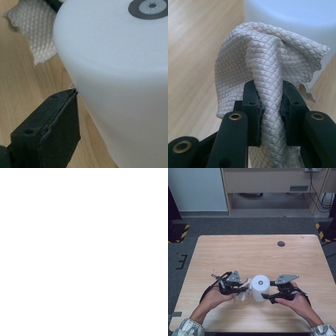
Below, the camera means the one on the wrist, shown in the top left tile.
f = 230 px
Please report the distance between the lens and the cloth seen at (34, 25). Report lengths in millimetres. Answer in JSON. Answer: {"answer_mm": 172}
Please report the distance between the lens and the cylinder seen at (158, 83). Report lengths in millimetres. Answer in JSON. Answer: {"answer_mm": 58}
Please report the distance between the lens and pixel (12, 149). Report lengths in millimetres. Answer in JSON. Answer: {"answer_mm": 71}
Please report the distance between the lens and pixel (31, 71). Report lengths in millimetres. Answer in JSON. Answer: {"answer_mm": 279}
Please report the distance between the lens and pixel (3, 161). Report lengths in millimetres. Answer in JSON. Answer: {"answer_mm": 66}
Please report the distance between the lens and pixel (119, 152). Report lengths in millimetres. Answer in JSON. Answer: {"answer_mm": 105}
